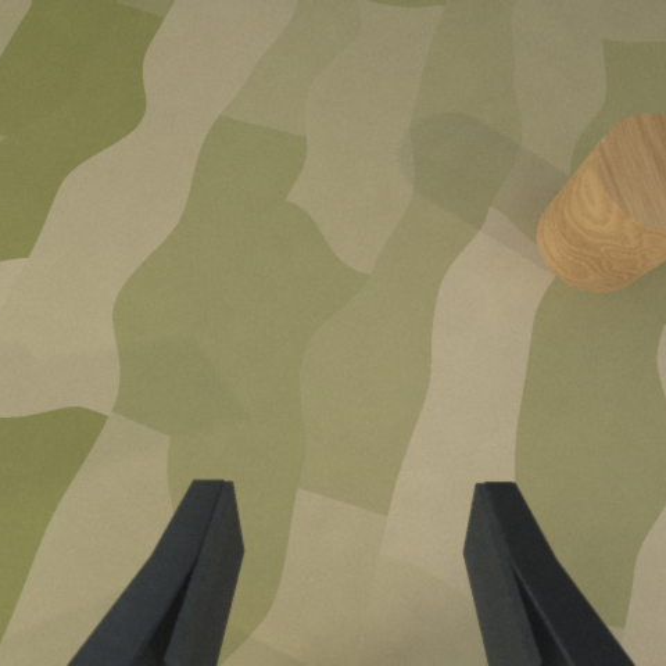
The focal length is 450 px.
<question>To get the cylinder @ (637, 203) straight ahead of the gripper, up or down in its camera view?
Options: down | up</question>
<answer>up</answer>
<question>What is the two-direction offset between the gripper axis and the surface at (28, 330)?
Options: right by 12.8cm and up by 0.4cm | left by 12.8cm and up by 0.4cm</question>
<answer>left by 12.8cm and up by 0.4cm</answer>
<question>What's the remaining forward stroke to the cylinder @ (637, 203)?
Options: 4.7cm | 7.9cm</question>
<answer>7.9cm</answer>
<question>What's the approach distance from the fingertips to the surface at (147, 375)?
Options: 4.1cm | 13.1cm | 7.3cm | 23.6cm</question>
<answer>7.3cm</answer>
<question>What's the planar correction from the current tool axis to the surface at (605, 14)?
Options: left by 13.1cm and up by 12.2cm | right by 13.1cm and up by 12.2cm | right by 13.1cm and down by 12.2cm | left by 13.1cm and down by 12.2cm</question>
<answer>right by 13.1cm and up by 12.2cm</answer>
<question>Need to know: does aligning with the cylinder @ (637, 203) require a leftward move of the jaws?
Options: No | Yes</question>
<answer>No</answer>
<question>can u tell if the surface at (147, 375) is left or right of gripper
Options: right | left</question>
<answer>left</answer>
<question>Camera distance of the surface at (605, 14)?
Options: 246.9cm | 113.4cm | 23.9cm | 52.1cm</question>
<answer>23.9cm</answer>
